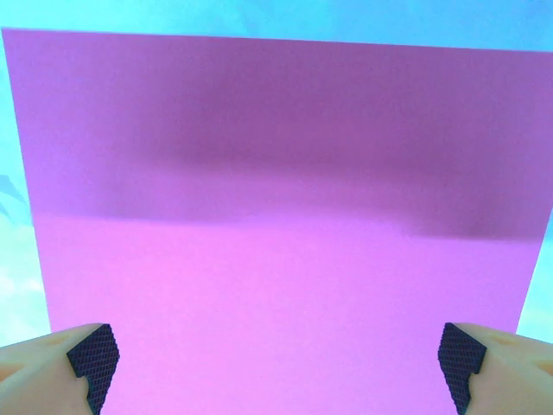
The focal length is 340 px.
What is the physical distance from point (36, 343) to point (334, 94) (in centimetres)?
10.6

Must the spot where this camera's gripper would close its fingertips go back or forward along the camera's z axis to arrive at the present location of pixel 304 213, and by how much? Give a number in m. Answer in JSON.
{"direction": "forward", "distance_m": 0.029}

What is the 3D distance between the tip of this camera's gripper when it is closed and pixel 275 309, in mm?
41

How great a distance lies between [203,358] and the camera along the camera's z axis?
0.470 feet

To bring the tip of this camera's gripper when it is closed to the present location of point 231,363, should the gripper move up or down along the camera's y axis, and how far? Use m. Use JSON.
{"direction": "down", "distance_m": 0.029}

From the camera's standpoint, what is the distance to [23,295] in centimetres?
14.0

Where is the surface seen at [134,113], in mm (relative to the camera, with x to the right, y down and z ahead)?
(-49, -33, 116)

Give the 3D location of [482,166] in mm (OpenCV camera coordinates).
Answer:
(70, -15, 114)

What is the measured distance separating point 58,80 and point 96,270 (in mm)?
71

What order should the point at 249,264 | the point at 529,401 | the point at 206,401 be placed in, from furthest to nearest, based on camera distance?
the point at 206,401 > the point at 249,264 > the point at 529,401

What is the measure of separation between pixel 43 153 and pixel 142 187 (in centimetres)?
3.8

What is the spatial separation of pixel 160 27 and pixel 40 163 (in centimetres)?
6.6

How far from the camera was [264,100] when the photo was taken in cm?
11.2

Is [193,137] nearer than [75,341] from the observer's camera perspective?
No

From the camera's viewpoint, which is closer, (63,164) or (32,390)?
(32,390)

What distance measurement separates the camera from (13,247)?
0.438ft

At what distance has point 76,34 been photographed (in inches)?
4.32

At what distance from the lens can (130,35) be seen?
0.358 ft

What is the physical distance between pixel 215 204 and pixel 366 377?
9.5 centimetres

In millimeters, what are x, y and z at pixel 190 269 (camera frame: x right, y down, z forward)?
(-33, 22, 132)

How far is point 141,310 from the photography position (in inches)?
5.45

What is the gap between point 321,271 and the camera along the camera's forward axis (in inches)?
5.07

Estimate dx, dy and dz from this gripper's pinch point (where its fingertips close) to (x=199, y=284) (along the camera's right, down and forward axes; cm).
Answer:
(-3.1, -0.7, 4.0)

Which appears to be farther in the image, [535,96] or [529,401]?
[535,96]

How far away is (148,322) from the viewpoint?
0.459 feet

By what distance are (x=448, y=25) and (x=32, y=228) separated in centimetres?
16.3

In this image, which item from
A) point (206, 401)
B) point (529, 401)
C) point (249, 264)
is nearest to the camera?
point (529, 401)
